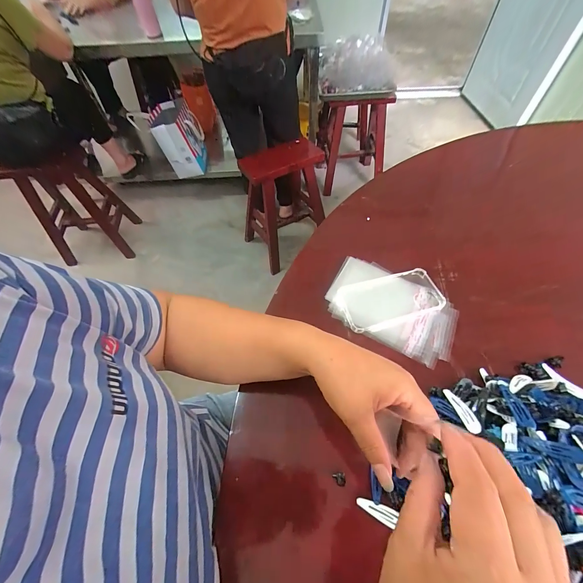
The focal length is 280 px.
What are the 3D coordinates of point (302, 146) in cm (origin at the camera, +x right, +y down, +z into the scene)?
(4.7, -64.3, 126.3)

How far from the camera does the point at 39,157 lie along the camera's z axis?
1143mm

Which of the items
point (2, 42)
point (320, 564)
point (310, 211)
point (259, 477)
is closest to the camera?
point (320, 564)

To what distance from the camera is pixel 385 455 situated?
228 mm

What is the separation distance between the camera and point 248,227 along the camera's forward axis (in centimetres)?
155.3

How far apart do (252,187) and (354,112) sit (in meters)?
1.032

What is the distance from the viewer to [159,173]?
6.009 ft

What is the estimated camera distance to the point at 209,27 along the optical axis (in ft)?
2.985

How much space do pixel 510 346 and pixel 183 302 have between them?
0.402 meters

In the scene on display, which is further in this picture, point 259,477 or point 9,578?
point 259,477

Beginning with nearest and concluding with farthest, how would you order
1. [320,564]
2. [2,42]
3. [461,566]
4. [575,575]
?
[461,566], [575,575], [320,564], [2,42]

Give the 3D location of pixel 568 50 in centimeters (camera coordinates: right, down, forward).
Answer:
(154.1, -134.0, 157.7)

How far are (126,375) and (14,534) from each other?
4.45 inches

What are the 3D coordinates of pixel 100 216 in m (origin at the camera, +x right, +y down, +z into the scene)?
(-1.001, -0.395, 1.488)

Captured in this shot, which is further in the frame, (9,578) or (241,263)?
(241,263)

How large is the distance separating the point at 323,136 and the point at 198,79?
0.794 metres

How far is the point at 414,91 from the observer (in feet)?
7.249

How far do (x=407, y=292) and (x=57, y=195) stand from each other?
1722 millimetres

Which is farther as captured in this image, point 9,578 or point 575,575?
point 575,575

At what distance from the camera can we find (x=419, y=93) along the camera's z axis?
222.3 cm

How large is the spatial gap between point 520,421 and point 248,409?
32.1cm

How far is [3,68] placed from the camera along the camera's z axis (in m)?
0.946

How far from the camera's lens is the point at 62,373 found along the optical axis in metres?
0.189
